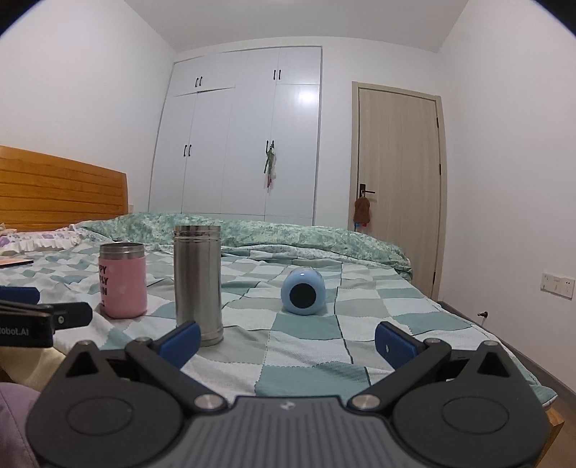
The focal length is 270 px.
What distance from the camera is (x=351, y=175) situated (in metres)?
2.253

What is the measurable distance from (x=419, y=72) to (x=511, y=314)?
2446 millimetres

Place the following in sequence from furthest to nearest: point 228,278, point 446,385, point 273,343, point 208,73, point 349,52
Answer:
point 208,73, point 349,52, point 228,278, point 273,343, point 446,385

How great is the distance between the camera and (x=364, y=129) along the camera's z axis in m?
2.195

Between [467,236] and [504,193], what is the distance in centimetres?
57.6

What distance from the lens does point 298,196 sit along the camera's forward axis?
7.653 ft

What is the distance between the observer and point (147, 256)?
100.2cm

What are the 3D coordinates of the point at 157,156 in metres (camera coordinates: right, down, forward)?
(-1.411, -1.115, 2.487)

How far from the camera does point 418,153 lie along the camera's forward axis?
214.8 cm

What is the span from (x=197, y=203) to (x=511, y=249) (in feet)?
8.621

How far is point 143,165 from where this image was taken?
2345 mm

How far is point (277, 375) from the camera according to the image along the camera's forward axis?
242mm

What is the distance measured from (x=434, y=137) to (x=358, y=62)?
1090mm

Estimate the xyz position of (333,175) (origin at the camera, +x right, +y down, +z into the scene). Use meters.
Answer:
(0.393, -0.752, 2.278)

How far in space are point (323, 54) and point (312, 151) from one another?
115.9 cm

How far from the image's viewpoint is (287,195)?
234.5 cm

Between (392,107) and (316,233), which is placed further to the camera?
(392,107)

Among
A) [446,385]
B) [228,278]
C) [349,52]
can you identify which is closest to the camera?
[446,385]

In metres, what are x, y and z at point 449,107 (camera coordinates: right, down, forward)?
(1.564, -1.485, 1.939)

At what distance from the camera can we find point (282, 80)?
7.332 ft

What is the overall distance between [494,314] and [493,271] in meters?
0.289

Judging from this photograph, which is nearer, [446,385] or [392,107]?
[446,385]

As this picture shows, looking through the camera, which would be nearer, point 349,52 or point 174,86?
point 349,52
